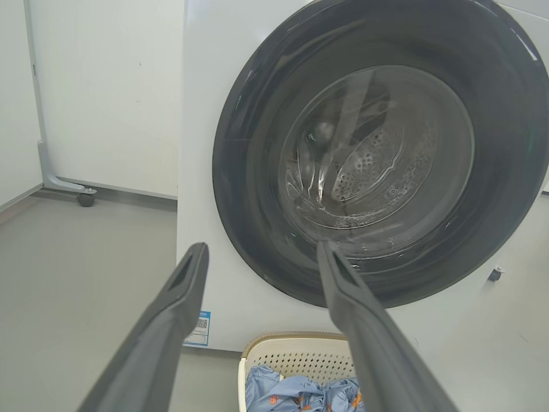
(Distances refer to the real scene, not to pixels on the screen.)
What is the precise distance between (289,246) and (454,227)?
0.762 feet

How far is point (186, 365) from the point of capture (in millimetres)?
530

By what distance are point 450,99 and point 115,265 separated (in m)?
0.803

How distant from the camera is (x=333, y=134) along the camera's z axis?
0.387 metres

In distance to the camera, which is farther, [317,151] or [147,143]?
[147,143]

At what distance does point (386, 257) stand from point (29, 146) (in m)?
1.078

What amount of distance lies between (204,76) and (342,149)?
20.8 cm

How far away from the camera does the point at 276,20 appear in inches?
11.60

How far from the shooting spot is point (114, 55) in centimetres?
78.6

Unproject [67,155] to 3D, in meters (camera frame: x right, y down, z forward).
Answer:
(-0.718, -0.173, 0.912)

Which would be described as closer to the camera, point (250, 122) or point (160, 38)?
point (250, 122)

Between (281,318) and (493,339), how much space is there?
610 millimetres

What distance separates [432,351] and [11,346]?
815mm

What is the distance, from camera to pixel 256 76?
30.6cm

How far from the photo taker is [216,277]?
0.460 metres

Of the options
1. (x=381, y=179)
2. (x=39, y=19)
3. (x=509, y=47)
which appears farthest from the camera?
(x=39, y=19)

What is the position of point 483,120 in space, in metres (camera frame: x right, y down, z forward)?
(0.255, -0.105, 0.345)

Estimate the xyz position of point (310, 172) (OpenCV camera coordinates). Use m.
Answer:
(0.054, -0.049, 0.411)

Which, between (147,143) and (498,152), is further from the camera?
(147,143)

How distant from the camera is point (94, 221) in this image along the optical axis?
87.4cm

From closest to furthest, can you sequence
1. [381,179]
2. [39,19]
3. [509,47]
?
1. [509,47]
2. [381,179]
3. [39,19]

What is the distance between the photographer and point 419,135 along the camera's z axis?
0.377 metres

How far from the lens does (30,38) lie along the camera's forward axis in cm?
74.4
